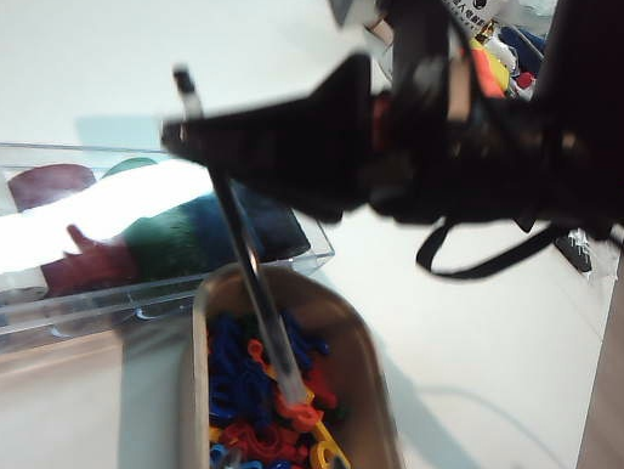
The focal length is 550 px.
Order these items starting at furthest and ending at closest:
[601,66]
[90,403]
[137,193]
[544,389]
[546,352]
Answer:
[546,352] > [544,389] > [137,193] > [90,403] > [601,66]

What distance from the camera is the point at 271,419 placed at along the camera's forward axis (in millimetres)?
248

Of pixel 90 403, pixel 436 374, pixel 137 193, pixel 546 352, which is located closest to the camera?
pixel 90 403

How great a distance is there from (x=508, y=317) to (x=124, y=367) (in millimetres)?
397

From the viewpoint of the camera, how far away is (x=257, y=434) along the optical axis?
0.793 feet

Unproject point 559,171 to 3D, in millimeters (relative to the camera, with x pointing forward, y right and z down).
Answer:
(219, 99, -25)

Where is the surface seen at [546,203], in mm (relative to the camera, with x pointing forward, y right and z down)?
(221, 95, -13)

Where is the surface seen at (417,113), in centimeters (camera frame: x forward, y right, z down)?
(19.3, 3.7, -4.2)

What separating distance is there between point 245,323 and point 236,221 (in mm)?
72

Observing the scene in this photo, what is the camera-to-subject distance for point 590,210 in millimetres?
222

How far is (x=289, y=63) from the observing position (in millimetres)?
538

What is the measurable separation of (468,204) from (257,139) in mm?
88

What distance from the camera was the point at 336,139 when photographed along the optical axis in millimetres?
215

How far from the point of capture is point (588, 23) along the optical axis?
20.7 centimetres

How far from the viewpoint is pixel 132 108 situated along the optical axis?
1.174 feet

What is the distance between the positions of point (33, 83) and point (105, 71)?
54 millimetres

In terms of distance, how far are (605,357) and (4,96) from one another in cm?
282.3

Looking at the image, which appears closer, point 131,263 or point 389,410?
point 131,263

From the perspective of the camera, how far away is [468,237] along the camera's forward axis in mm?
581

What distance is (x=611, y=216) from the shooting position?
0.223 meters

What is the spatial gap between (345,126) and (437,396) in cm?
25.1

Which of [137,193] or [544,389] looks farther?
[544,389]

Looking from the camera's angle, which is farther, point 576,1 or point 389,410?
point 389,410
